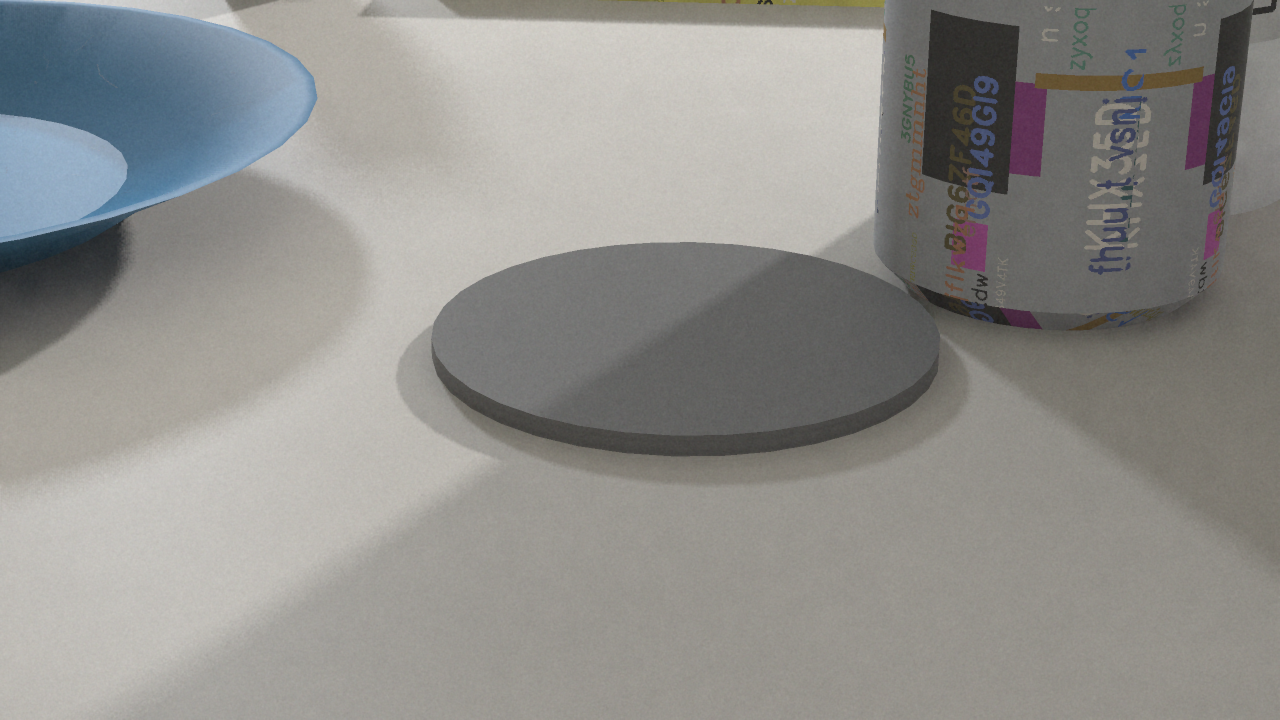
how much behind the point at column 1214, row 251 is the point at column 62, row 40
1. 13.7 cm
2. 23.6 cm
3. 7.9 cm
1
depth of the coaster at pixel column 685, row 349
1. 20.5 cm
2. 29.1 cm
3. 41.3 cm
3
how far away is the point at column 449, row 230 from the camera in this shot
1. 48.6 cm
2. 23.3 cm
1
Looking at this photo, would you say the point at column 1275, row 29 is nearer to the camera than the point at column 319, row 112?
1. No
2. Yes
2
